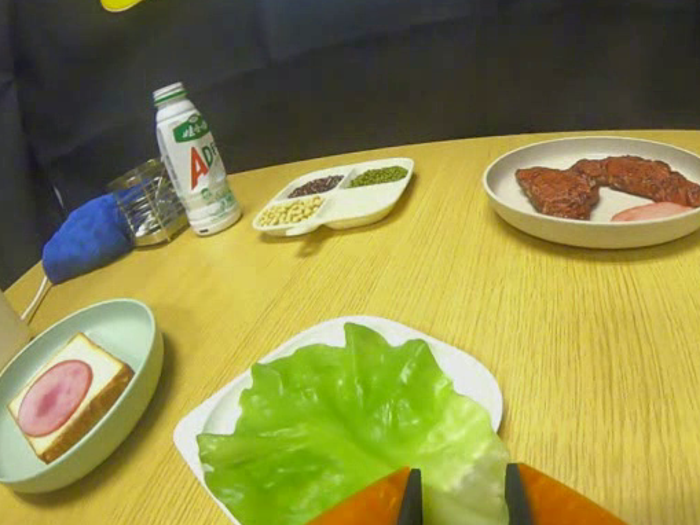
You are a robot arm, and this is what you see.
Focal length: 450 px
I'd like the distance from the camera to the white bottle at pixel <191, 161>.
48.9 centimetres

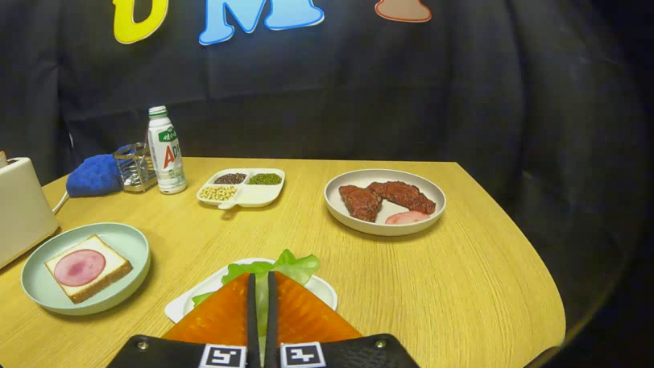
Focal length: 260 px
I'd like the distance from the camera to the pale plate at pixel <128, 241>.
28.7 centimetres

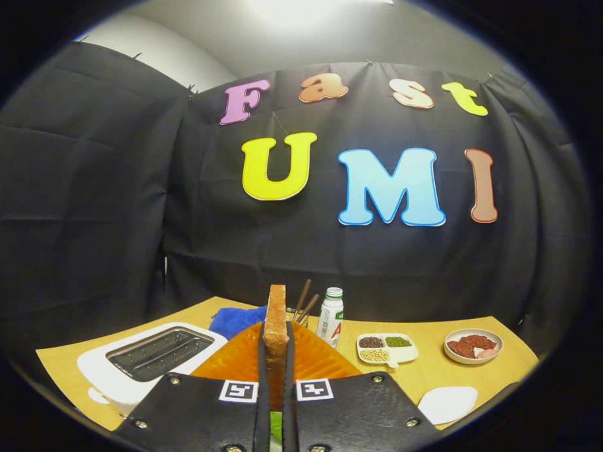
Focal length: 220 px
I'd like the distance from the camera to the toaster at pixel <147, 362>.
15.7 centimetres

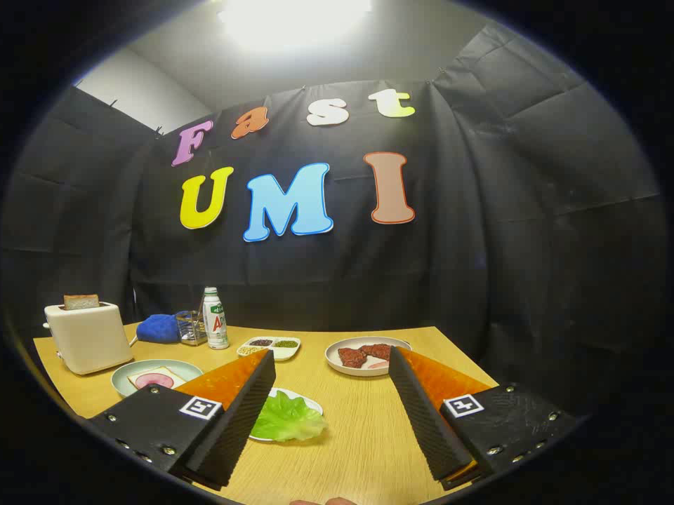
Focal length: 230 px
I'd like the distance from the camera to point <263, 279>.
80.5 centimetres

